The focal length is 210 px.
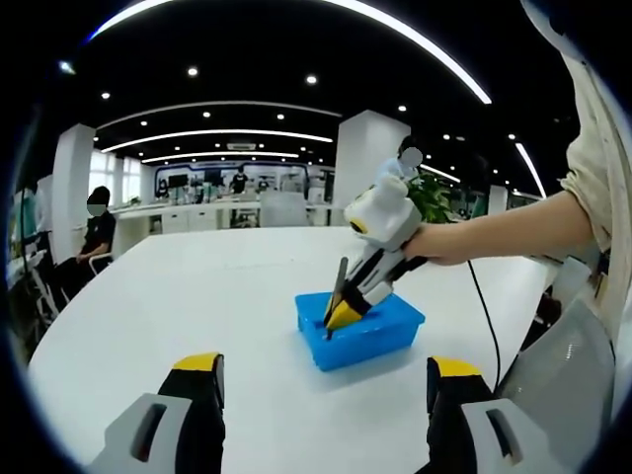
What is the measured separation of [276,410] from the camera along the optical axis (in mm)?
173

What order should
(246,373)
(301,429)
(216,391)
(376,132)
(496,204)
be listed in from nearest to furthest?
(216,391)
(301,429)
(246,373)
(376,132)
(496,204)

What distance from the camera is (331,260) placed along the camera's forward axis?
2.216 feet

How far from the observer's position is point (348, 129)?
341.2 centimetres

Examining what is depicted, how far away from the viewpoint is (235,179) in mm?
4530

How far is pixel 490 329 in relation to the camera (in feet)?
1.029

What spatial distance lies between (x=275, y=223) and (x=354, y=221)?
5.489ft

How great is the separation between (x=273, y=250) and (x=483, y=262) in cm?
96.1

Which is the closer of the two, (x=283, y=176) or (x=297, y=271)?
(x=297, y=271)

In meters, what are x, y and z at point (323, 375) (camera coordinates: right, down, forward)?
(-0.004, 0.147, 0.230)

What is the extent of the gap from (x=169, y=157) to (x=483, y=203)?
6472 mm

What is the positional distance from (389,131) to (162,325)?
3.842 meters

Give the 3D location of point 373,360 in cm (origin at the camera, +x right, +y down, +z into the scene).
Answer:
(6.5, 14.4, 26.0)

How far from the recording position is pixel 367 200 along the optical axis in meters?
0.222

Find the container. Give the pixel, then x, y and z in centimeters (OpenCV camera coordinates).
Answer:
(374, 346), at (6.3, 11.6, 25.1)

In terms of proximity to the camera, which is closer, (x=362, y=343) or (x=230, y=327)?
(x=362, y=343)

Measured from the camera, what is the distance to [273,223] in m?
1.803

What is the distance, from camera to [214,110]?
9.533ft
